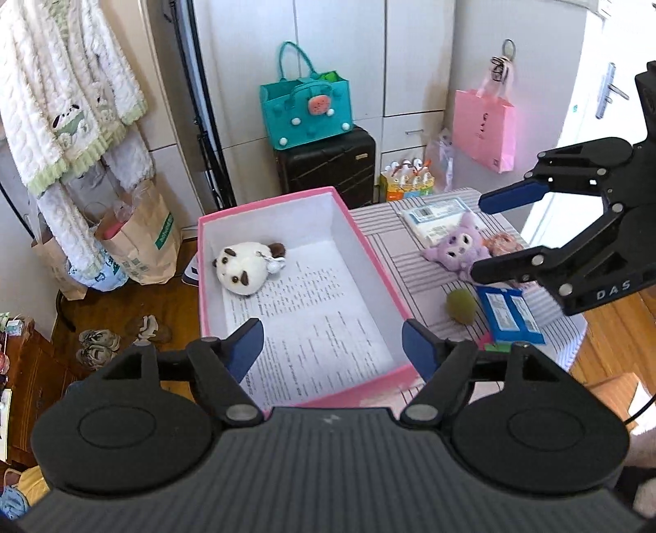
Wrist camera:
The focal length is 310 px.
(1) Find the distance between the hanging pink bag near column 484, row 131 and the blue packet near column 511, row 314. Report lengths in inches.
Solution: 34.9 inches.
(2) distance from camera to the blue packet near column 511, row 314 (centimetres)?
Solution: 36.8 centimetres.
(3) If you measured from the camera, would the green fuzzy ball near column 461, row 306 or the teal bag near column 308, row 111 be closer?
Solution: The green fuzzy ball.
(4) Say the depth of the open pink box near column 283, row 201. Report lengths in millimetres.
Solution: 433 millimetres.
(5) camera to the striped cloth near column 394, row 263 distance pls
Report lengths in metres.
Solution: 0.484 metres.
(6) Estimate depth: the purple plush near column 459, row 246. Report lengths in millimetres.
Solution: 445 millimetres.
